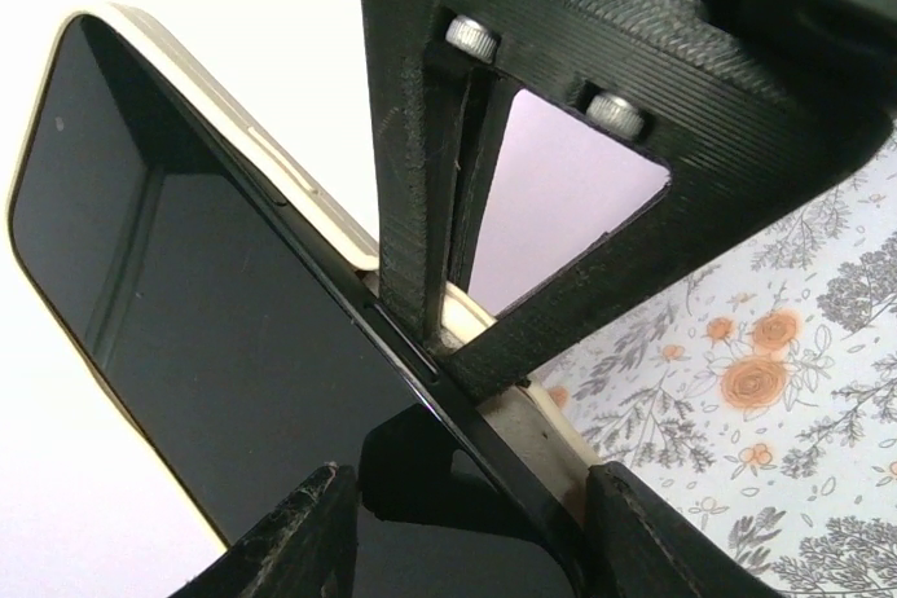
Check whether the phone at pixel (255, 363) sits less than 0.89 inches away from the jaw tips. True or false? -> False.
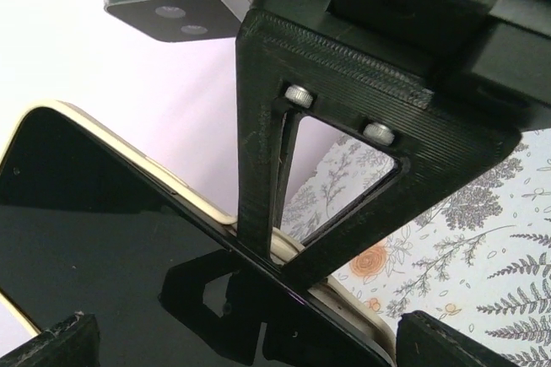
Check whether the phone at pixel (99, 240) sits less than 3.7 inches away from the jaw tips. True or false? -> True.
